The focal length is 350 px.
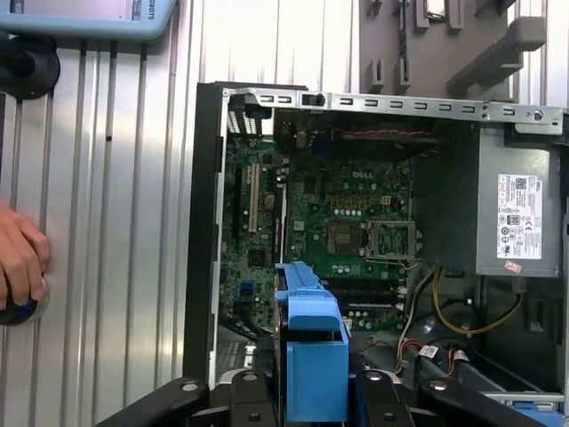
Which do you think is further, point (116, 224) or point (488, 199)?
point (116, 224)

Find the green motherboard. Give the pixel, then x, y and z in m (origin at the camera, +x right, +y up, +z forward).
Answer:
(329, 214), at (0.060, 0.005, 0.458)

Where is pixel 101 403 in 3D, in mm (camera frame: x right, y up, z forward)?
(-237, -241, 456)

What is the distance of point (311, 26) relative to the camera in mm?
482

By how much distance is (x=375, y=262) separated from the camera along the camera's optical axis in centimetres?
45.9

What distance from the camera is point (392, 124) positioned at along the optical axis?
1.046 feet

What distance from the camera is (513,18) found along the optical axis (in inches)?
19.41

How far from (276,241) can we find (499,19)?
0.443 m

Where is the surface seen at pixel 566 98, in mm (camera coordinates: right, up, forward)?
(400, 170, 492)

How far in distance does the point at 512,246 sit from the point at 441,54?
0.974ft

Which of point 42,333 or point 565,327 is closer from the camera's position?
point 565,327

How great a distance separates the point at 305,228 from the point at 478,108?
9.20 inches

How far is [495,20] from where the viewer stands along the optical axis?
1.587ft

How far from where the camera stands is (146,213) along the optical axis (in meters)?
0.467

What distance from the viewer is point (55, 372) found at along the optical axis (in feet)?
1.488

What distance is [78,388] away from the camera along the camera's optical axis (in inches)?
17.88

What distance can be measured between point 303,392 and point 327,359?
14mm
